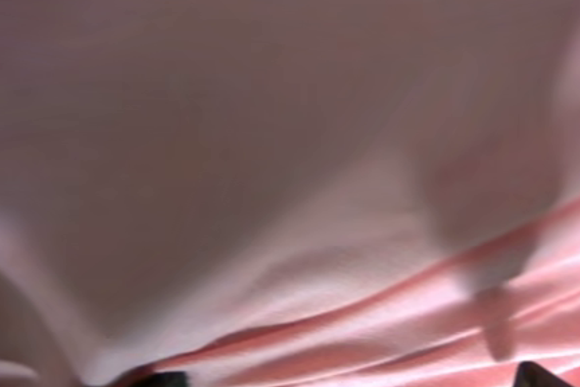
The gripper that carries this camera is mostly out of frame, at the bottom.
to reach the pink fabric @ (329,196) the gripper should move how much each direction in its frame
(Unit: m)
0.001 left; 0.042 up; 0.005 forward

